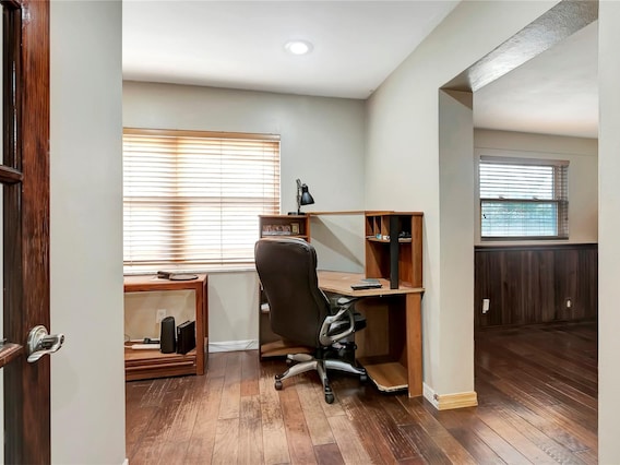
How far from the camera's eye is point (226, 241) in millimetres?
3279

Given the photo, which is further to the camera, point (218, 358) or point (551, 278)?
point (551, 278)

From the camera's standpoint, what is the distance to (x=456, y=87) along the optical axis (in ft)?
6.94

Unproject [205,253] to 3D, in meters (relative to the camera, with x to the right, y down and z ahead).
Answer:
(-1.02, 0.21, 3.24)

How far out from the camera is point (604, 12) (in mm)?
1084

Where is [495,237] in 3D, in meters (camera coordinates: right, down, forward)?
(2.20, 0.06, 3.85)

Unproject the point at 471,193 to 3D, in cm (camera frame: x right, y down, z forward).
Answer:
(108, -26, 217)

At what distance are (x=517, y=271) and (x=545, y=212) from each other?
34.7 inches

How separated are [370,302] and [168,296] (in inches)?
74.4

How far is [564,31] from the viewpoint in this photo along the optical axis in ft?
4.82

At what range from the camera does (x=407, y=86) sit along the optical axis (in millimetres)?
2547

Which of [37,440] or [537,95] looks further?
[537,95]

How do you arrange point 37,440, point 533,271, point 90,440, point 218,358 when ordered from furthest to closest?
1. point 533,271
2. point 218,358
3. point 90,440
4. point 37,440

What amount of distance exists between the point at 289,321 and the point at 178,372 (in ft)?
3.53

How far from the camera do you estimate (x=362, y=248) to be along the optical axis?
3423 mm

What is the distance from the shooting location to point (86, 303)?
116 cm

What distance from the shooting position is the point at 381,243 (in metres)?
2.76

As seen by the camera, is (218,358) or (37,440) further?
(218,358)

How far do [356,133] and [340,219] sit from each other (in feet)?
3.09

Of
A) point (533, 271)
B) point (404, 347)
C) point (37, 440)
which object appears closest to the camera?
point (37, 440)

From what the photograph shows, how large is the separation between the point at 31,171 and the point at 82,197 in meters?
0.47

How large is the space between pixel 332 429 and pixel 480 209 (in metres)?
3.03

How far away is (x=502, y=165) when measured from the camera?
3899 millimetres
